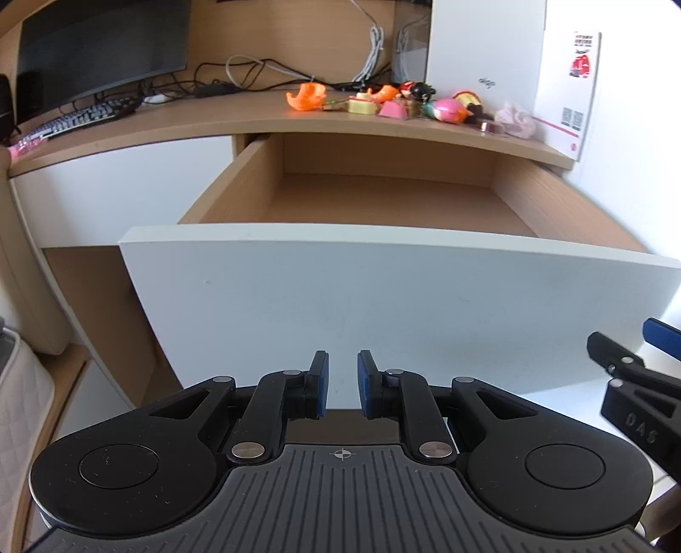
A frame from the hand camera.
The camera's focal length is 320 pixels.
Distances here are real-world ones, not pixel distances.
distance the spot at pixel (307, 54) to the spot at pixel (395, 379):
88.4 cm.
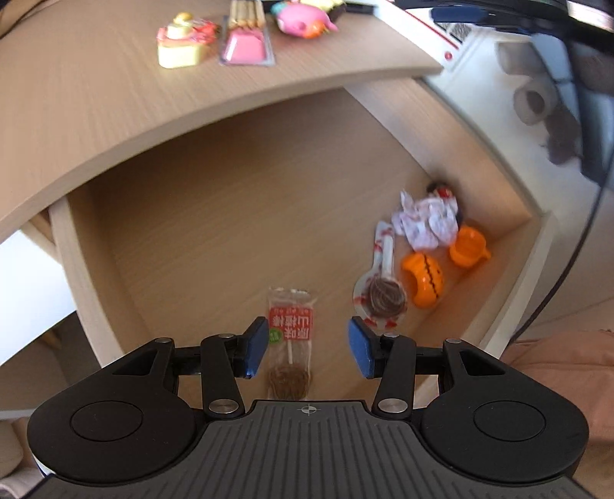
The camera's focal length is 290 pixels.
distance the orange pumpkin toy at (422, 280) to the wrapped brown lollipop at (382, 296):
5.0 cm.
